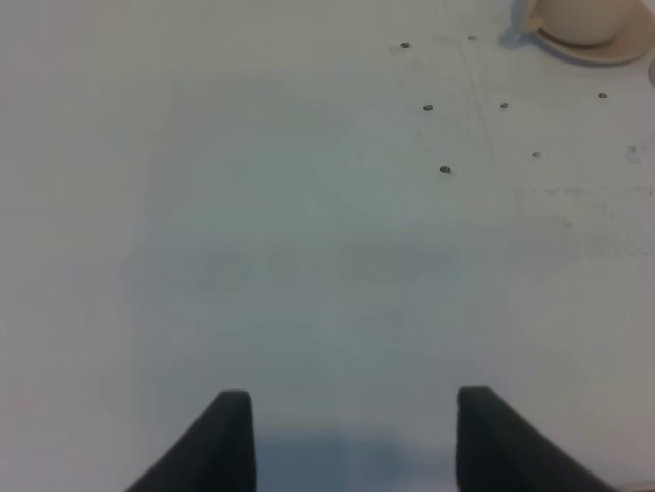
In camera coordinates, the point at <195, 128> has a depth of 42.4 cm.
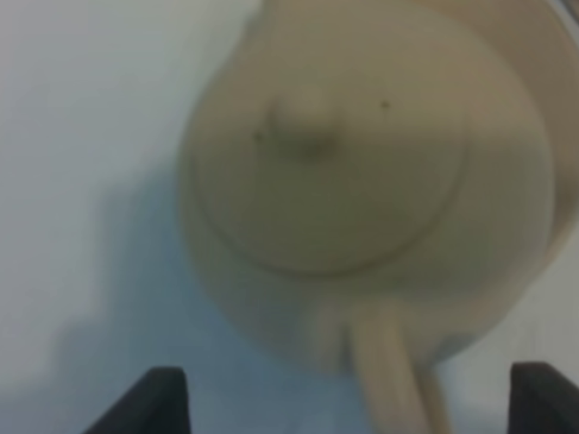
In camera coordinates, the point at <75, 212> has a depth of 22.8 cm.
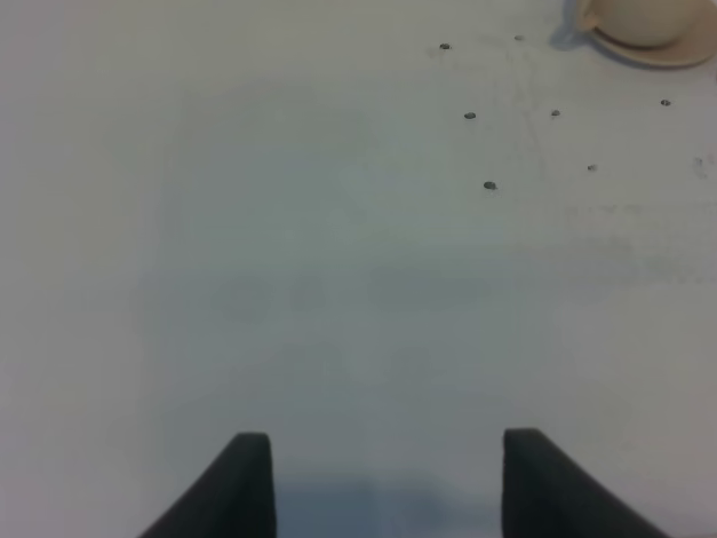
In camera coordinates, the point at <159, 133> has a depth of 42.6 cm.
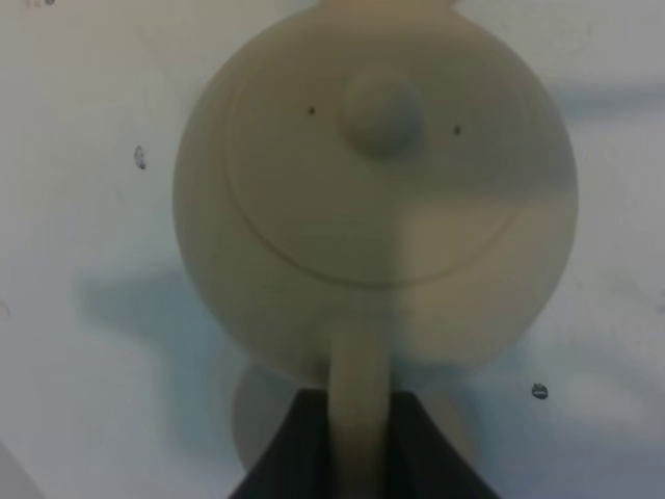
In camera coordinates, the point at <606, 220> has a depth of 20.9 cm.
